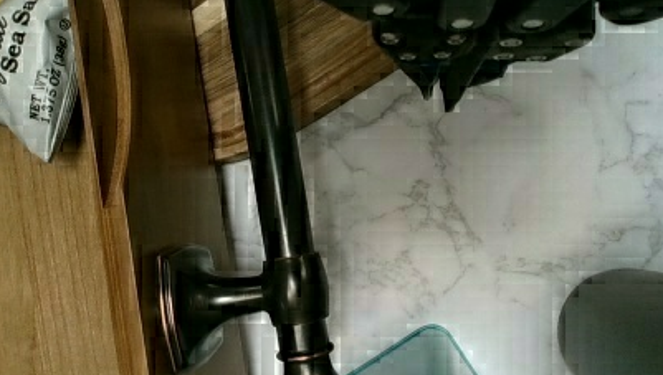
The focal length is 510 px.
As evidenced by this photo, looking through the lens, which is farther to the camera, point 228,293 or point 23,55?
point 23,55

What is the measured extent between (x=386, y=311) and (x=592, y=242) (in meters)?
0.118

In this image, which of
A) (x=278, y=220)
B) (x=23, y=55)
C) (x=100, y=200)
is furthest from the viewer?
(x=23, y=55)

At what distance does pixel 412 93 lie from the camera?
29.1cm

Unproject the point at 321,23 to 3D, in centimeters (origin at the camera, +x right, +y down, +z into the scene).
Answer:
(-0.6, -9.1, 28.5)

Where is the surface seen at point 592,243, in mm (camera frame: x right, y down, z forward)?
(140, 30, 272)

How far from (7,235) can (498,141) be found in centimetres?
28.3

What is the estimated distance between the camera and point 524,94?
0.918 ft

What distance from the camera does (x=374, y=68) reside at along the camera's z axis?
0.281m

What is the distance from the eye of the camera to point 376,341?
29.0cm

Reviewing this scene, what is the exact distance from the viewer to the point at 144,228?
8.12 inches

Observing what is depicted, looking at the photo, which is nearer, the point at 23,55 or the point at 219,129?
the point at 23,55

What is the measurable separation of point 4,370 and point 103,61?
20.2 centimetres

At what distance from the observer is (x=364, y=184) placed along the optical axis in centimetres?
29.4

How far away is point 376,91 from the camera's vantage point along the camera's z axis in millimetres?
295

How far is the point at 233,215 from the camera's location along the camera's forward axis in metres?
0.306

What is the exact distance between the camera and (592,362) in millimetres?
220

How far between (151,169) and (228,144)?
7.9 centimetres

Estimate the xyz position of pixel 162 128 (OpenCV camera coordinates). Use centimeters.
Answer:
(-7.8, -2.7, 23.7)

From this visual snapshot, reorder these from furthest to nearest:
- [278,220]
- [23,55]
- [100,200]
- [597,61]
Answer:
[597,61] → [23,55] → [278,220] → [100,200]

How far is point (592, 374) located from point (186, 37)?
0.261 m

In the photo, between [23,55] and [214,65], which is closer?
[23,55]

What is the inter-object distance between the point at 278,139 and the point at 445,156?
110mm
